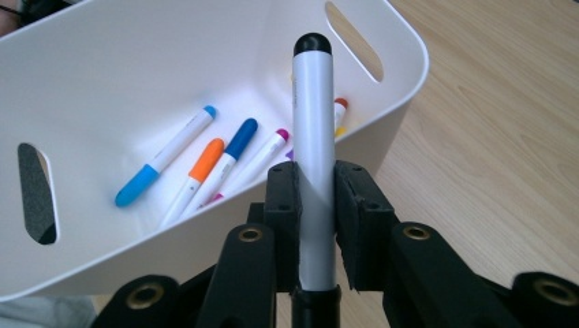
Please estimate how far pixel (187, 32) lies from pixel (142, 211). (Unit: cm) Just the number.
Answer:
17.4
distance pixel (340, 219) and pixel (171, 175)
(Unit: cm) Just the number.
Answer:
25.2
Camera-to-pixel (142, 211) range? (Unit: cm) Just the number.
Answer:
29.0
